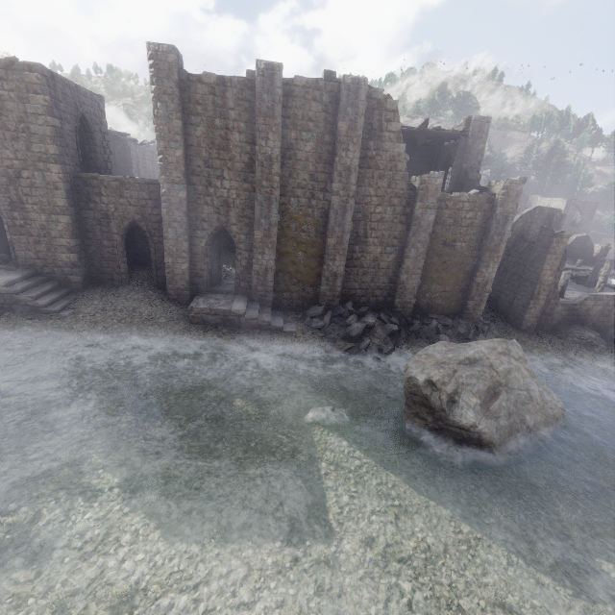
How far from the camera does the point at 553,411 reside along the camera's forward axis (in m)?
13.8

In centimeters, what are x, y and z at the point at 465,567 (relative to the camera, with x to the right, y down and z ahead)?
(426, 700, 828)

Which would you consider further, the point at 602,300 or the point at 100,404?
the point at 602,300

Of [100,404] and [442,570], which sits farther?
[100,404]

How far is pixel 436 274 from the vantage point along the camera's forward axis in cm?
2000

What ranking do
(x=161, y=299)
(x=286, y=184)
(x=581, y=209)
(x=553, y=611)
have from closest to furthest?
(x=553, y=611) < (x=286, y=184) < (x=161, y=299) < (x=581, y=209)

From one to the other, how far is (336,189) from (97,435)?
15.5 m

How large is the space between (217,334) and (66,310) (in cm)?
796

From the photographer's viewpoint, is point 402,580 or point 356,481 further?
point 356,481

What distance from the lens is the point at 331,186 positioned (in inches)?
687

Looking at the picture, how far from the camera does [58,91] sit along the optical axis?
1527cm

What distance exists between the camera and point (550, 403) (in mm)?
14164

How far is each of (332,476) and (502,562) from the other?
5.12 meters

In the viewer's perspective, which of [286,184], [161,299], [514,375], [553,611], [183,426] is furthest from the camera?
[161,299]

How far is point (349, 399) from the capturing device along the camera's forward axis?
14281 millimetres

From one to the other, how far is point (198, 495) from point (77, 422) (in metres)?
5.42

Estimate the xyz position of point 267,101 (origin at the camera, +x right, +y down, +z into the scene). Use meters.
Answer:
(-1.99, -10.26, 15.31)

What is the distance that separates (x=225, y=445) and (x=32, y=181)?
54.2ft

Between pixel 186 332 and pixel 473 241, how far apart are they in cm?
1807

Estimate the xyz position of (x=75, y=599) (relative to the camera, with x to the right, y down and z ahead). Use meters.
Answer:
(-5.03, 6.32, 6.66)

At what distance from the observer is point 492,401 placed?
40.6 ft

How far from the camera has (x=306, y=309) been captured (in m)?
19.9

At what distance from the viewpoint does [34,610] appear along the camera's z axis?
6.40 metres
